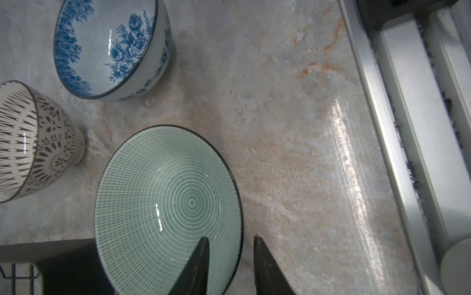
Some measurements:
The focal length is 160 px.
* **camera depth of the mint bowl @ (168, 204):** 6.1 in
* **the mint bowl @ (168, 204) left/right from fingers:** Left by 2.4 in
